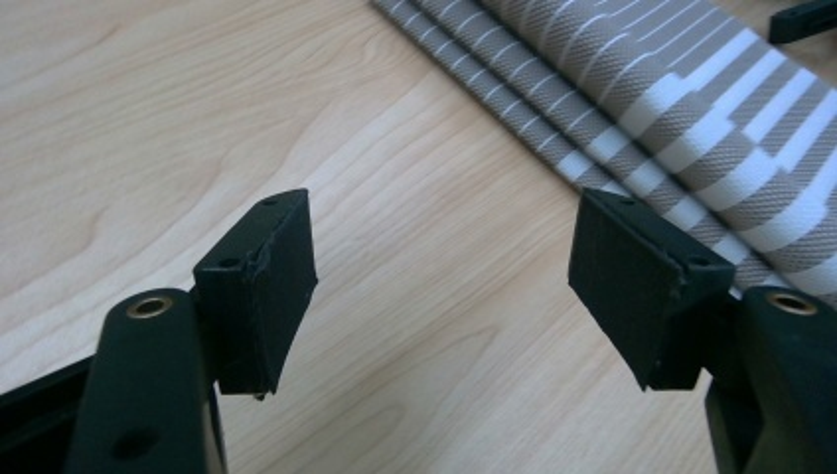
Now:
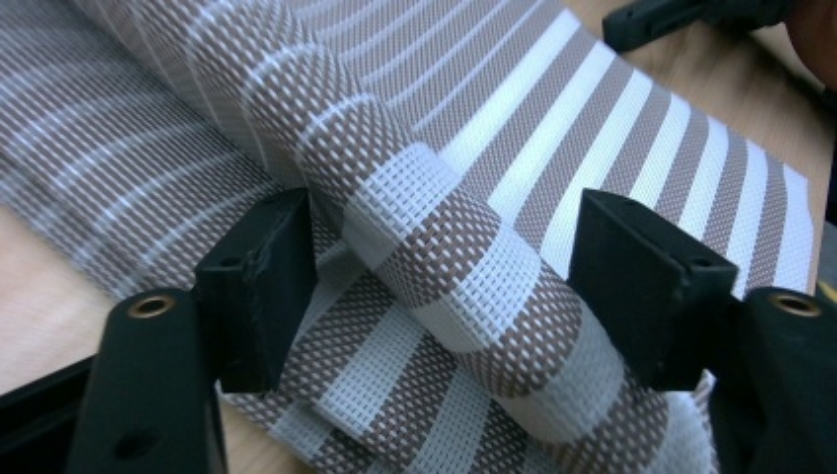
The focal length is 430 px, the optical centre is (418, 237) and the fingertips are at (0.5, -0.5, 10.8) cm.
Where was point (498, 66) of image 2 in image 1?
[700, 54]
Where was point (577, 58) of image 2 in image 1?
[754, 58]
